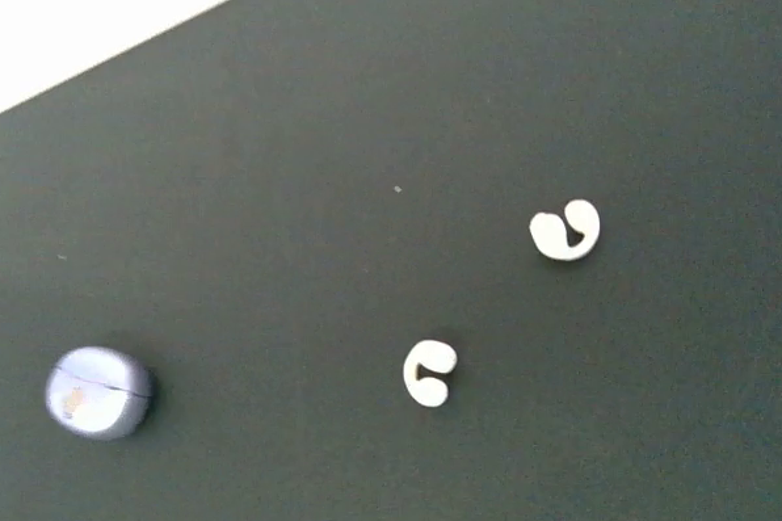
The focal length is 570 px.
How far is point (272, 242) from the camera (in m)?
0.321
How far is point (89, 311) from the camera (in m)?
0.361
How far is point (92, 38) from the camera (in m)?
0.486
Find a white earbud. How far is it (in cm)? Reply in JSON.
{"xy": [547, 226], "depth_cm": 24.5}
